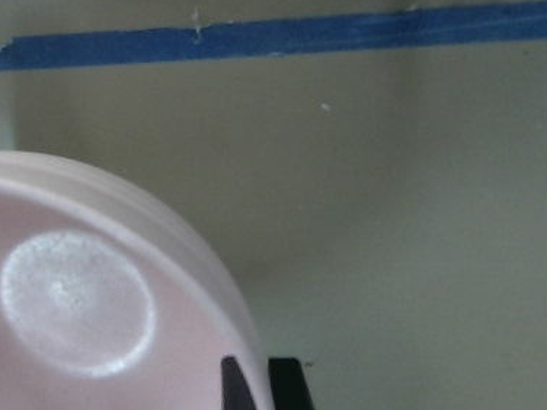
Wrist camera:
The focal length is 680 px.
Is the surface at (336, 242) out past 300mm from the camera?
No

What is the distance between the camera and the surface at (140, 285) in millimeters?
188

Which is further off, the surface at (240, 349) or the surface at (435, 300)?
surface at (435, 300)

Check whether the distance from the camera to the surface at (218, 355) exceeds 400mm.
No

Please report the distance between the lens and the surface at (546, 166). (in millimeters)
192

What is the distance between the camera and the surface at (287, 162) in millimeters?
197

